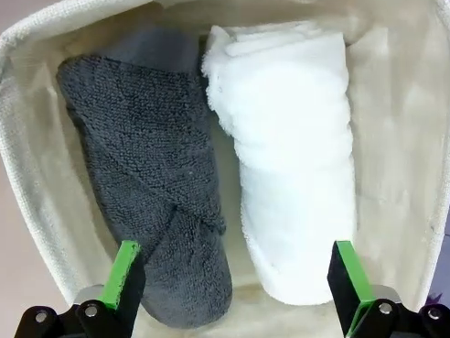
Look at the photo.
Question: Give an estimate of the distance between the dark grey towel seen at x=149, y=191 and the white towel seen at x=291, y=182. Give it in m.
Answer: 0.084 m

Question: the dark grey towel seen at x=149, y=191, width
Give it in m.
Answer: I'd say 0.074 m.

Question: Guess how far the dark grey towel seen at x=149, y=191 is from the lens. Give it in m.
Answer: It's 0.179 m away.

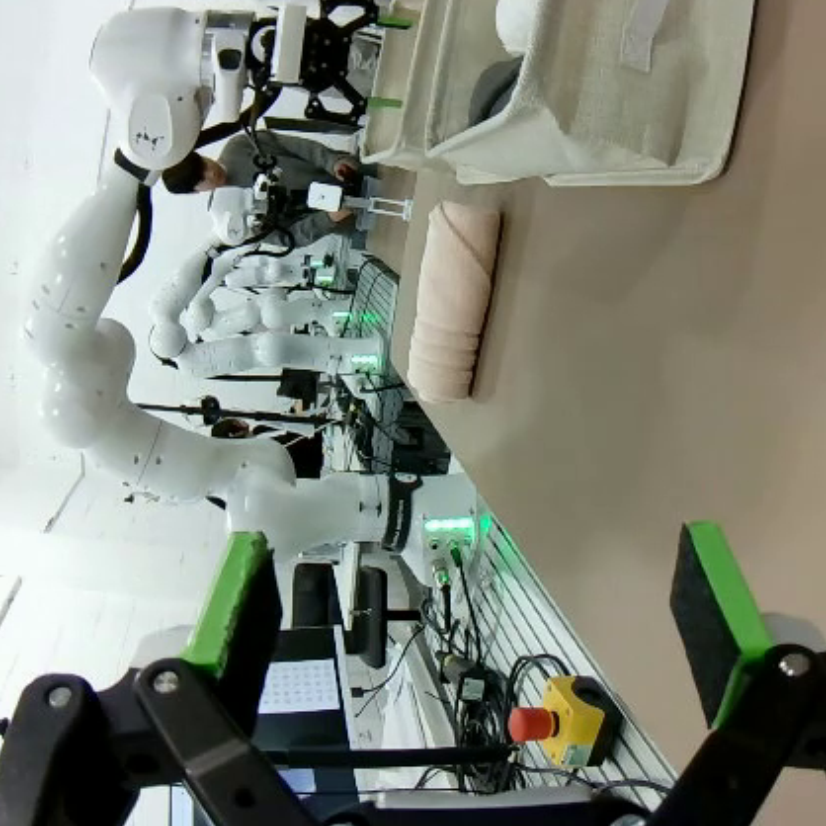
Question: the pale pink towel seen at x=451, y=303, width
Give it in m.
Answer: I'd say 0.075 m.

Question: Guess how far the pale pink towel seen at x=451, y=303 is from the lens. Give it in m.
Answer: It's 0.739 m away.

